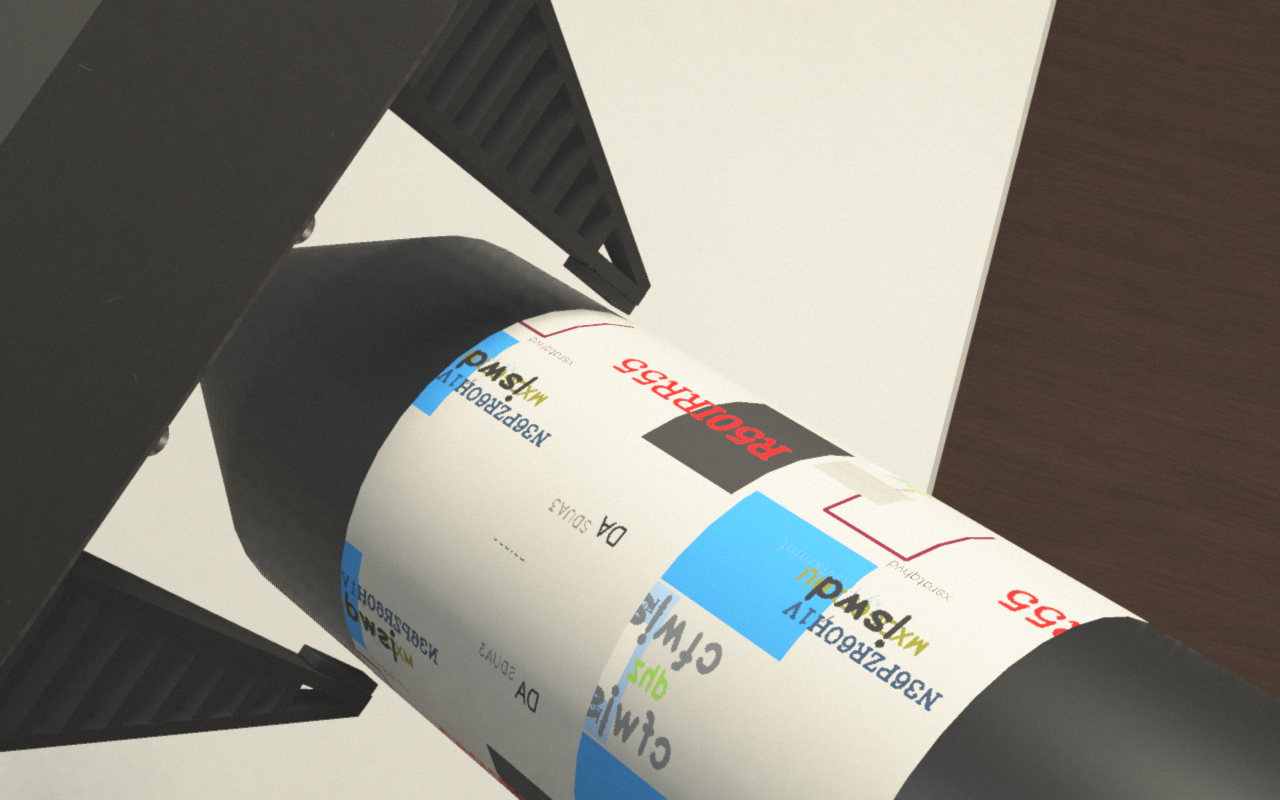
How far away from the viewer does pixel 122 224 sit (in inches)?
9.39

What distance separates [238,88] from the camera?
0.242m

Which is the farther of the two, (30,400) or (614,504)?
(614,504)

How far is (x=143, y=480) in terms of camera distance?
0.634 m

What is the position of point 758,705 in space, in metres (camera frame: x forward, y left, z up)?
(0.263, -0.016, -0.041)

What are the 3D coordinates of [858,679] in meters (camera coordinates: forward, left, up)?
(0.258, -0.028, -0.036)

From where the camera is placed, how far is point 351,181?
2.210 ft

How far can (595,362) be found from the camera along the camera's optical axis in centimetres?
31.6

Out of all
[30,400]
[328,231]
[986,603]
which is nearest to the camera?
[30,400]

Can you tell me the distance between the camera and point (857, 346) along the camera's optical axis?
0.654m

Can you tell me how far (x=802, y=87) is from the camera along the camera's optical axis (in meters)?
0.690

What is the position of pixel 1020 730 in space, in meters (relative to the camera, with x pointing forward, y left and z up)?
(0.246, -0.047, -0.041)

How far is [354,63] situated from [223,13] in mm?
21

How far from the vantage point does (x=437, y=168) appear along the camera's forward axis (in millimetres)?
676

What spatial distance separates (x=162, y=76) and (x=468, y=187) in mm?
441

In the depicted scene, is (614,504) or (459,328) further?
(459,328)

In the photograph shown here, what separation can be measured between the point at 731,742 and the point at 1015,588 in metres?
0.044

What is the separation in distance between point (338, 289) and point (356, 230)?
0.330 m

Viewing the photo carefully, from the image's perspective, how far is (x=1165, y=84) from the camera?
1.597m

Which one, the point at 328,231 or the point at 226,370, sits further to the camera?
the point at 328,231

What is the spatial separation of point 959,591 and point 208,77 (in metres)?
0.118

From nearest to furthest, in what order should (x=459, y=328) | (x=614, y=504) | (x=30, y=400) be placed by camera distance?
1. (x=30, y=400)
2. (x=614, y=504)
3. (x=459, y=328)

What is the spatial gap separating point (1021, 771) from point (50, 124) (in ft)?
0.454
